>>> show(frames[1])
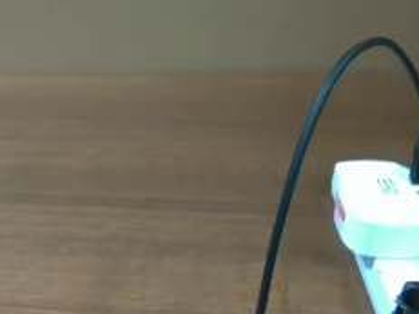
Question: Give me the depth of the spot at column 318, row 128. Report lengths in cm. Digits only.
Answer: 54.5

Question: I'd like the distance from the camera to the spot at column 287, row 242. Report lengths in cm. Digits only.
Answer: 40.8

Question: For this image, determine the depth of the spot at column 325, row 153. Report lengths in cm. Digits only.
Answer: 50.8

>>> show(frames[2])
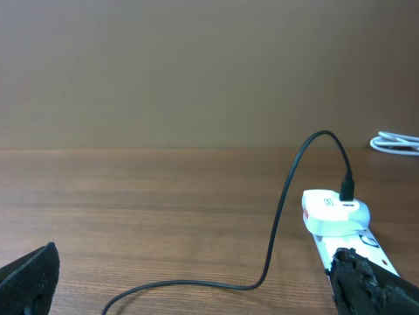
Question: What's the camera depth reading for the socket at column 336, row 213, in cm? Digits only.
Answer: 33.3

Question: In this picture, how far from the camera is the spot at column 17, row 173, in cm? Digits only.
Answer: 55.5

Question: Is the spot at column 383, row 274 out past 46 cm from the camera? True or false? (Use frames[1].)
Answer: false

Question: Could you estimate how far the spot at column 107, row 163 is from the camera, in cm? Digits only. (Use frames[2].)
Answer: 58.2

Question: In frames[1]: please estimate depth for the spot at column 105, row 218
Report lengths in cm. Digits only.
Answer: 41.8

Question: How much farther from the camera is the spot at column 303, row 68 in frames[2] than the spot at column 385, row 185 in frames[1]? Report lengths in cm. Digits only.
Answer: 20.3

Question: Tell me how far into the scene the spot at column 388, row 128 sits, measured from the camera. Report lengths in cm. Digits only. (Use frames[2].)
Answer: 61.4

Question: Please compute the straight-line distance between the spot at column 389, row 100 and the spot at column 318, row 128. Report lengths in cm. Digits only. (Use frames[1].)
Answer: 9.5

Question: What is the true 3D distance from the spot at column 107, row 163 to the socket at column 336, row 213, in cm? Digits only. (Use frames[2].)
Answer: 44.0

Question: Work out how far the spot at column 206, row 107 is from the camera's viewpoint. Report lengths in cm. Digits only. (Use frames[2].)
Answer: 60.7

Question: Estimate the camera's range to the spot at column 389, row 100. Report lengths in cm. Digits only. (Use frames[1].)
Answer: 59.7

